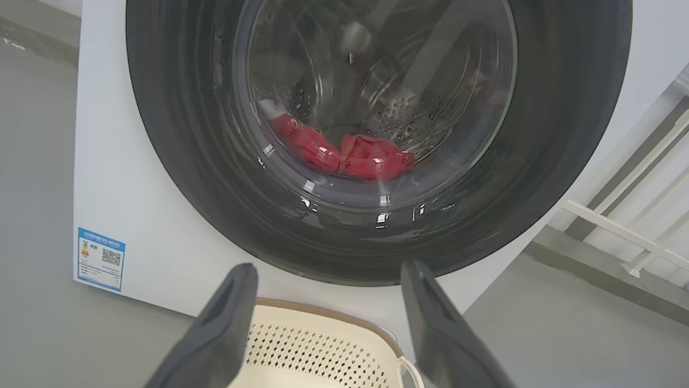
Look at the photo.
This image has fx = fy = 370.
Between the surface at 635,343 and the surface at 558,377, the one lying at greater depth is the surface at 635,343.
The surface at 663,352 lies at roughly one hundred thirty-four centimetres from the camera.
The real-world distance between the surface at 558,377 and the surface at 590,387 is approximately thirteen centimetres.
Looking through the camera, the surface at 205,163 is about forty-six centimetres away.
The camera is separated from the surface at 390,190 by fifty-two centimetres.
